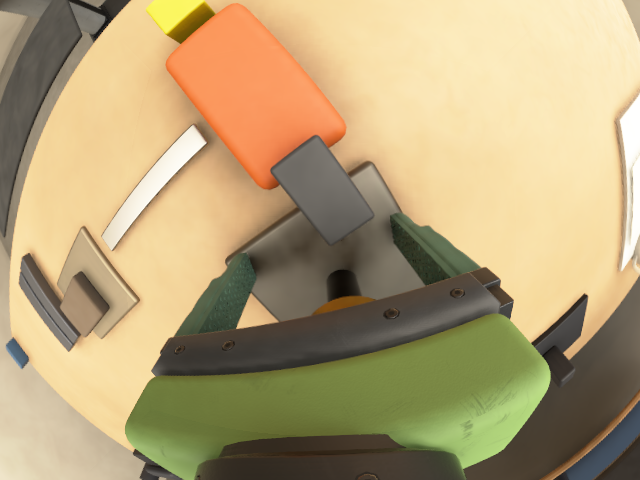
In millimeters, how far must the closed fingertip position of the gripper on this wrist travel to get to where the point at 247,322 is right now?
113

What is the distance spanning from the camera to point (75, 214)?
18.4 centimetres

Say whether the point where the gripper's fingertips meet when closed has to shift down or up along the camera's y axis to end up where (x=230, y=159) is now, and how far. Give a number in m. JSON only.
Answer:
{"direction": "up", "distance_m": 0.067}

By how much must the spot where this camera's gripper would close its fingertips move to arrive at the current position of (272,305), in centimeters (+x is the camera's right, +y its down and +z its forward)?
(-4.1, 5.0, 1.9)

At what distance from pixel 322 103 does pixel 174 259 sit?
18.6 centimetres

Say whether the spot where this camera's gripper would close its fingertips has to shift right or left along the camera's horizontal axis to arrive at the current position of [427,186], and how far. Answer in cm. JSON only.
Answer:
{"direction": "right", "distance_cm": 8.6}

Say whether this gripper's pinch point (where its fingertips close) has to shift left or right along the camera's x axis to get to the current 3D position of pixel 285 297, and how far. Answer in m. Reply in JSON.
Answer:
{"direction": "left", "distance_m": 0.029}

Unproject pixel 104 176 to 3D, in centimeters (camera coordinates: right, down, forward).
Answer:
(-20.8, -6.1, 17.2)

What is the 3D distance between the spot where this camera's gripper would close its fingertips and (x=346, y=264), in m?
0.025

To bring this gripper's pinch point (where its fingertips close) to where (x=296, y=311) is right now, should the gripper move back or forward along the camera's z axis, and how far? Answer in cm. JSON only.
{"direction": "forward", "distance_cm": 2.2}

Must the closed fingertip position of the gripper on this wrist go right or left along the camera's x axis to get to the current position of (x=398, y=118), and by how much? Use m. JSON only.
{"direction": "right", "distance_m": 0.058}

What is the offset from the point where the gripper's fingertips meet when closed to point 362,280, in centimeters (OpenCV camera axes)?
(3.4, 2.6, 1.1)

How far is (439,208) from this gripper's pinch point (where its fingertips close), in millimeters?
105

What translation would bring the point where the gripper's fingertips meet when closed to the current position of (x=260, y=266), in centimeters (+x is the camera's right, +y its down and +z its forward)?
(-4.7, 1.5, 0.5)

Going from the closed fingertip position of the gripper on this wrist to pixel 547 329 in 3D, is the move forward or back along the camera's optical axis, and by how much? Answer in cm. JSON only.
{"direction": "forward", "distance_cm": 7.5}

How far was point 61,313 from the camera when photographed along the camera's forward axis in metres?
0.218

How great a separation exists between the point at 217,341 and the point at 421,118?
19.1 centimetres

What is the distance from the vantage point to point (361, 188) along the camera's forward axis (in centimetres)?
17.0

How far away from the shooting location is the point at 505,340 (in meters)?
0.042

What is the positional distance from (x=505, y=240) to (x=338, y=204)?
8.01 inches
